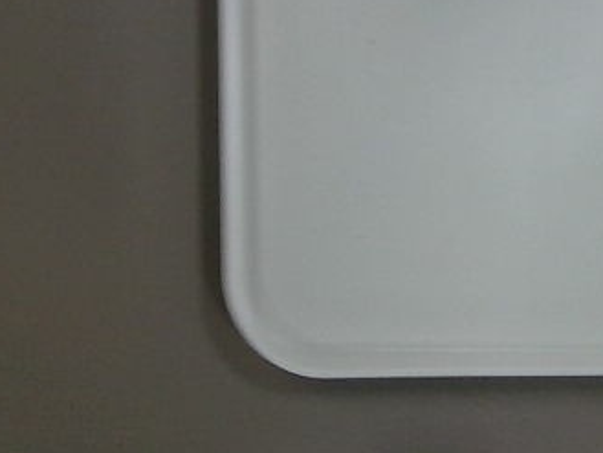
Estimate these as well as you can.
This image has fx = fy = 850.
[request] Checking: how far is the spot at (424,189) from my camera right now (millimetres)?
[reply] 339
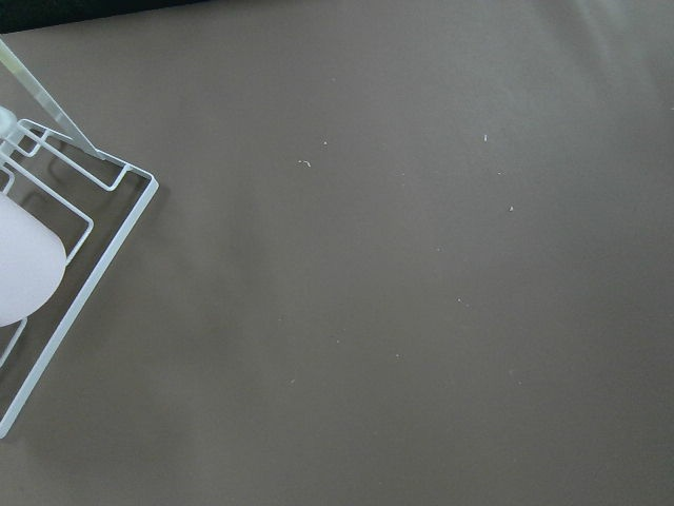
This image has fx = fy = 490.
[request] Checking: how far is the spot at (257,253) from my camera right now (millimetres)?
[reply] 404
